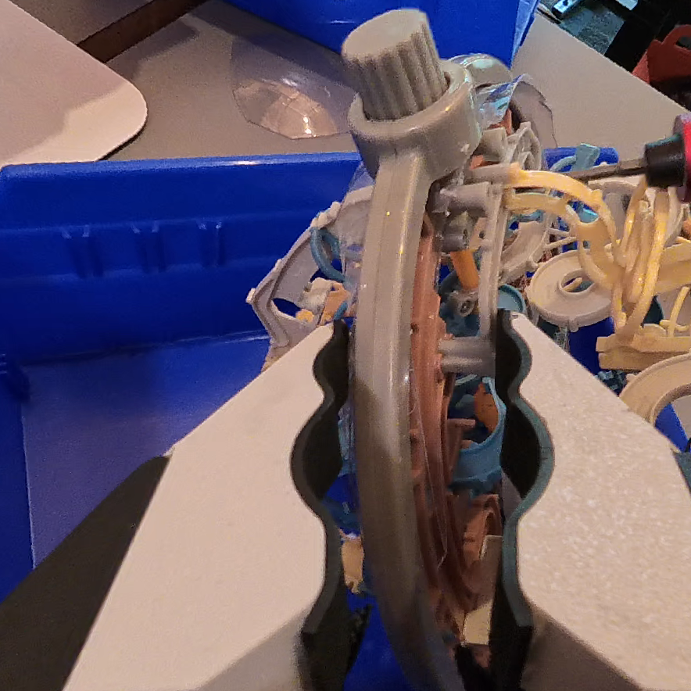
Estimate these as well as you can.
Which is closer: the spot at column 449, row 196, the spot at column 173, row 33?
The spot at column 449, row 196.
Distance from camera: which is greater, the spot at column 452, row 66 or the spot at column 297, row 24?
The spot at column 297, row 24.
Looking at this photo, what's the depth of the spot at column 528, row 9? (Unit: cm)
41.7 cm.
